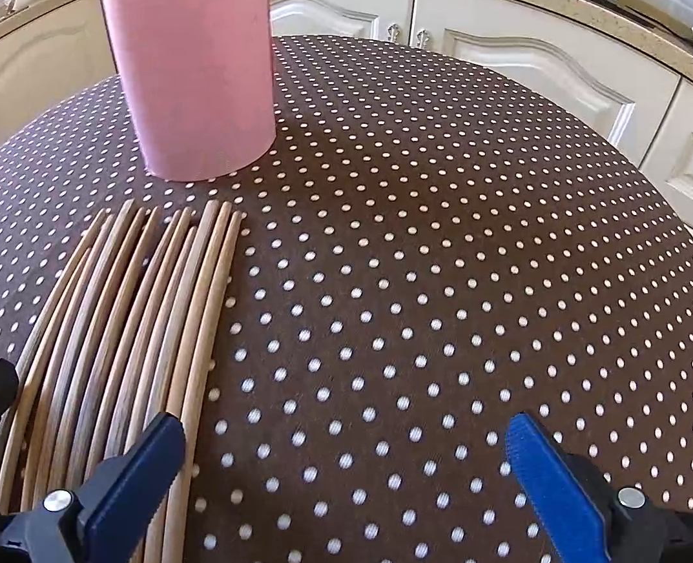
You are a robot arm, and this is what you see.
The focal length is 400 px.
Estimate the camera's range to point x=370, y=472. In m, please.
~0.113 metres.
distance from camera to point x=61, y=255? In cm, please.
~16.5 centimetres.
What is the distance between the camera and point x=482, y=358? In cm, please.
~14.0 centimetres.
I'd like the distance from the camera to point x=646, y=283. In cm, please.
~16.8 centimetres.
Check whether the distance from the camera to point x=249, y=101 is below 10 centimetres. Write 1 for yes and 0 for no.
0
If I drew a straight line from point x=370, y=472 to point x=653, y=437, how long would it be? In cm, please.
~11.7 centimetres.
